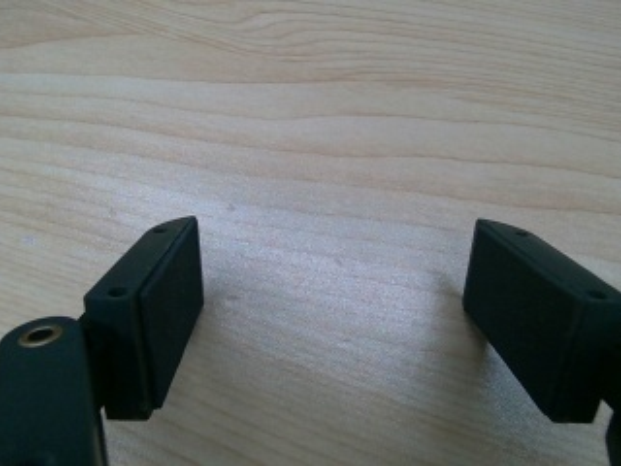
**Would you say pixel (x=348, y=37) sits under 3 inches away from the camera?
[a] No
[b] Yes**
a

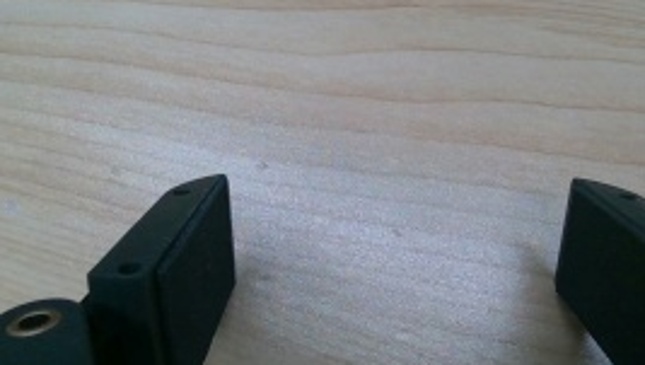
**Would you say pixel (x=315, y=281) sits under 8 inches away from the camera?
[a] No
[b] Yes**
b

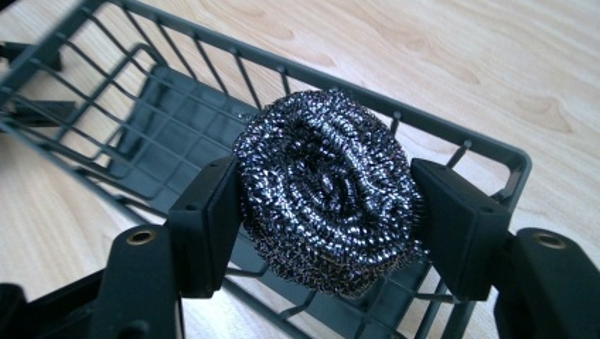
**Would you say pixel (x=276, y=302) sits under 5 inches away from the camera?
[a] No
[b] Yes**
a

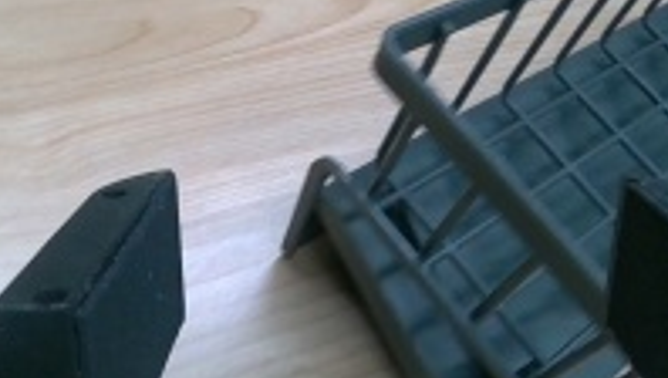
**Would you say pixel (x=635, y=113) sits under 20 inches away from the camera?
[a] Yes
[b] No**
a

